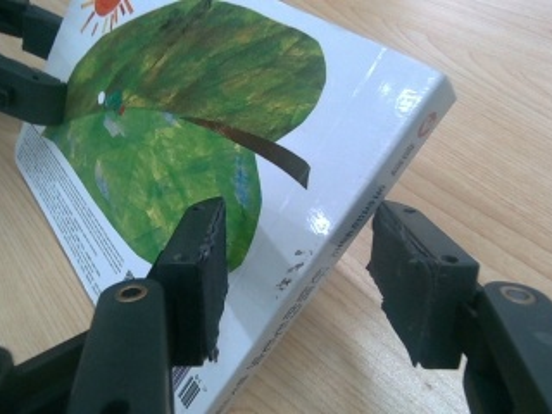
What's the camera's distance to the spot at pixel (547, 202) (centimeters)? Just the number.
16.6
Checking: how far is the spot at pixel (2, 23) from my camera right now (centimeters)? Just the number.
19.1
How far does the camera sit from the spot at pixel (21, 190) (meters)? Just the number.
0.200
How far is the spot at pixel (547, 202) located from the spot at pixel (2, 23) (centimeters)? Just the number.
27.9
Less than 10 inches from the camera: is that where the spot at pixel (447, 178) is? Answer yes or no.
Yes
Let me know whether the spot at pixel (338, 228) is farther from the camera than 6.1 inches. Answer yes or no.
No
